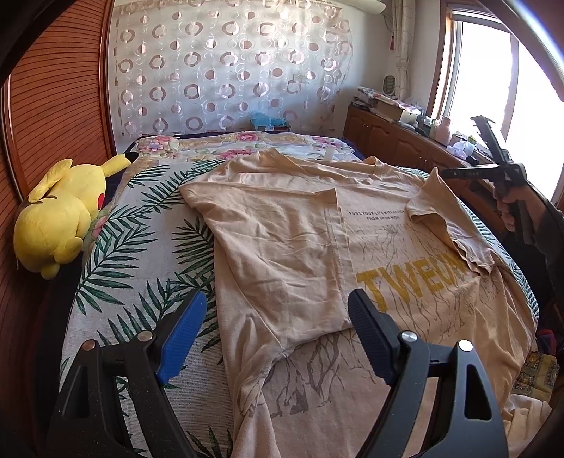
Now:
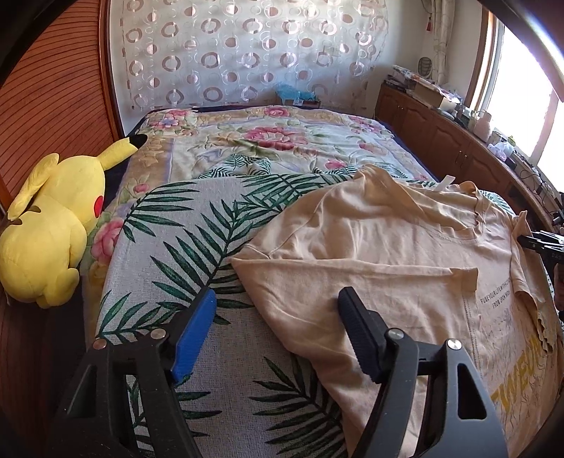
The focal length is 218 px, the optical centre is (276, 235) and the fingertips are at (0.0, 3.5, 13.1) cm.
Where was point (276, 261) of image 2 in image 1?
[196, 182]
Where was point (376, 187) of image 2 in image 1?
[267, 158]
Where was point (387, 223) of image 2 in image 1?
[272, 175]
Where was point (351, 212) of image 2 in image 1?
[247, 169]
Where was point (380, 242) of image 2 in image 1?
[262, 182]
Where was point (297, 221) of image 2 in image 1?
[214, 173]
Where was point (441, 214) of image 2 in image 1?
[320, 170]
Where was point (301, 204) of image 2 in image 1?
[218, 167]
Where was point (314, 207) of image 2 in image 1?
[224, 167]
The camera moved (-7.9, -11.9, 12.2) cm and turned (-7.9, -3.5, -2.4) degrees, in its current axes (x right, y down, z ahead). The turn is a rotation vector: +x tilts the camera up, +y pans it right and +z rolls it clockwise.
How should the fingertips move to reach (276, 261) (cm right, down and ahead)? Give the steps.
Match in image 1: (196, 182)
Lens distortion: small
With the camera's turn undone = (196, 182) rotated by (7.9, 3.5, 2.4) degrees = (211, 147)
Parallax in y = 147 - 261 = -114 px
Pixels from centre = 147 - 235 = -88 px
Depth = (focal length · move down - pixels from centre · move ahead) / parallax = (218 · (-11.9) - (-88) · 12.2) / (-114) = (-2594.2 - (-1073.6)) / (-114) = -1520.6 / (-114) = 13.3 cm
Right of the camera = (x - centre x) · depth / focal length = (276 - 276) · 13.3 / 218 = 0.0 cm
Down from the camera = (y - centre y) · depth / focal length = (261 - 235) · 13.3 / 218 = 1.6 cm
From the fingertips = (right, down, depth) - fingertips = (0.0, 1.6, 13.3) - (0.0, 3.5, 13.1) = (0.0, -1.9, 0.2) cm
Would the fingertips close on that exact spot? maybe
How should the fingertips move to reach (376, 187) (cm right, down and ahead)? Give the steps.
Match in image 1: (267, 158)
Lens distortion: too large to triangulate
Estimated depth ≈ 18.0 cm
Right of the camera ≈ 9.0 cm
Down from the camera ≈ -4.4 cm
From the fingertips = (right, down, depth) - fingertips = (9.0, -4.4, 18.0) - (0.0, 3.5, 13.1) = (9.0, -7.9, 4.9) cm
Would the fingertips close on that exact spot? no
